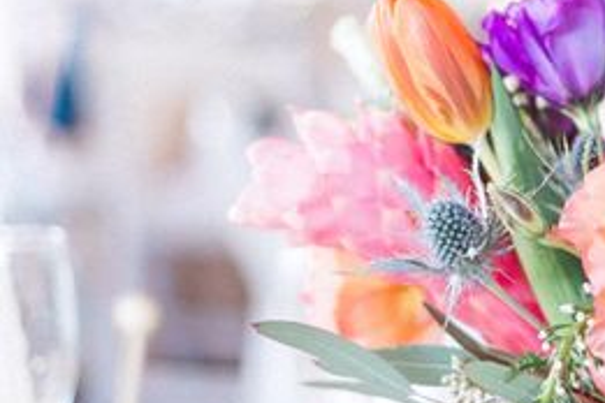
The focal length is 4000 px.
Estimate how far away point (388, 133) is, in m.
1.379
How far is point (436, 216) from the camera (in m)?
1.309
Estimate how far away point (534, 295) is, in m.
1.357
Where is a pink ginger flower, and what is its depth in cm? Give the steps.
Location: (374, 216)
Edges: (258, 140), (538, 341)
Size in the image = sqrt((538 - 258)^2 + (341 - 140)^2) = 345 px
Physical size: about 11.8 cm
Depth = focal length * physical size / size in the image = 4000 * 11.8 / 345 = 136.8 cm
